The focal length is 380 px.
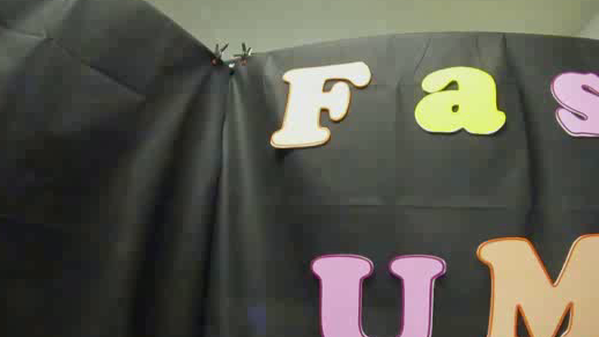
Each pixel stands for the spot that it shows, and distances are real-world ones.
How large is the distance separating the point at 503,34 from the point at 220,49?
930 millimetres

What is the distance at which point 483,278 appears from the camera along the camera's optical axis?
681 millimetres

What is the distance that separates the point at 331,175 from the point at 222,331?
20.78 inches

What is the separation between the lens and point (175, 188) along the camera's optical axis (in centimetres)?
89.1

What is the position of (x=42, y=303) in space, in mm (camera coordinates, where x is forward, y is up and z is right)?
(486, -230, -455)

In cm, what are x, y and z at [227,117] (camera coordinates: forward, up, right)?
(114.7, 18.7, -22.7)

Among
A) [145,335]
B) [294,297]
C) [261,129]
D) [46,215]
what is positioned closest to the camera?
[46,215]

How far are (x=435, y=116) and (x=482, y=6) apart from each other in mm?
885

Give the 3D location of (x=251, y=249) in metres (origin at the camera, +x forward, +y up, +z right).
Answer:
(0.924, -0.232, -0.126)

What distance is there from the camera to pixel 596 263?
0.59 m

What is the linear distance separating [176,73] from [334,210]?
60.8 cm

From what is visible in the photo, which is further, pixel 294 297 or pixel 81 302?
pixel 294 297

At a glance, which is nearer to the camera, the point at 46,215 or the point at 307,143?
the point at 46,215

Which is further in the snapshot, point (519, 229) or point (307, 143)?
point (307, 143)

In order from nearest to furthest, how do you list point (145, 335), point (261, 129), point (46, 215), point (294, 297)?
point (46, 215), point (145, 335), point (294, 297), point (261, 129)

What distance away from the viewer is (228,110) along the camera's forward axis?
1.16 m

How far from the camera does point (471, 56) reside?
3.118 ft

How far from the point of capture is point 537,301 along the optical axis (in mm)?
615

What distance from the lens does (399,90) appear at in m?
0.98

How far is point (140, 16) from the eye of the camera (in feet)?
2.75

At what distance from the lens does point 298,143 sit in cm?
100.7

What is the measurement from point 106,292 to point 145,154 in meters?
0.36

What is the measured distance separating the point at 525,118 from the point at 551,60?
27.6cm
